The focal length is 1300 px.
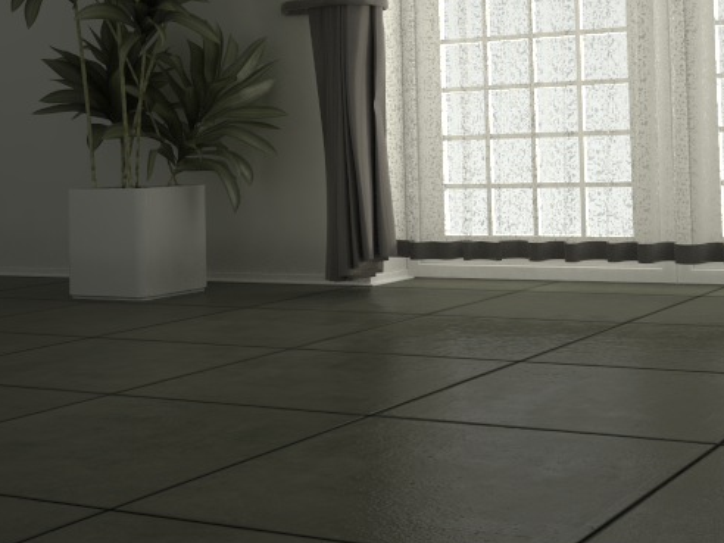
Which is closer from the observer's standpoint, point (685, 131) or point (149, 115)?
point (685, 131)

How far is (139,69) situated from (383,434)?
8.68ft

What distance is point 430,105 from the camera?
13.7ft

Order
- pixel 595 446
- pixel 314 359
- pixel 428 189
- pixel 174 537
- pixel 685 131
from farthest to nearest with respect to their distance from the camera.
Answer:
1. pixel 428 189
2. pixel 685 131
3. pixel 314 359
4. pixel 595 446
5. pixel 174 537

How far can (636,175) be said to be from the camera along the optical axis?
3.86 meters

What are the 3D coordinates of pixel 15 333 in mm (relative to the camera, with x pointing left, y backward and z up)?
(901, -3560, -153)

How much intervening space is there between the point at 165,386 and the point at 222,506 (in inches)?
36.8

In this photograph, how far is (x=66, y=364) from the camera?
3.00 m

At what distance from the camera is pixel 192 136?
434cm

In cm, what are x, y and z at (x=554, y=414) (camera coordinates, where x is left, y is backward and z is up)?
(-32, -222, -24)

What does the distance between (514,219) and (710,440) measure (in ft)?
7.07

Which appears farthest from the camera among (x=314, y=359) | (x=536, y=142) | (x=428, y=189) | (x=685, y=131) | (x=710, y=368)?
(x=428, y=189)

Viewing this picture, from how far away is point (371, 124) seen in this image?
409 cm

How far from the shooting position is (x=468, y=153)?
4103 millimetres

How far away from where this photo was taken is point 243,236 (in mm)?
4718

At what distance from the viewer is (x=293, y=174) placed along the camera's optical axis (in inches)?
180

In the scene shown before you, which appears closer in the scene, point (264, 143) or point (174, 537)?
point (174, 537)

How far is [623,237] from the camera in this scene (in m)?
3.88

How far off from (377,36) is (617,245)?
100cm

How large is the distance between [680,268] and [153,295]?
167cm

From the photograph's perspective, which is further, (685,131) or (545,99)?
(545,99)

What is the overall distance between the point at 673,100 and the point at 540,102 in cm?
43

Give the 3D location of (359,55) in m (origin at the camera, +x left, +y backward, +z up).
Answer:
(0.01, -4.03, 0.67)
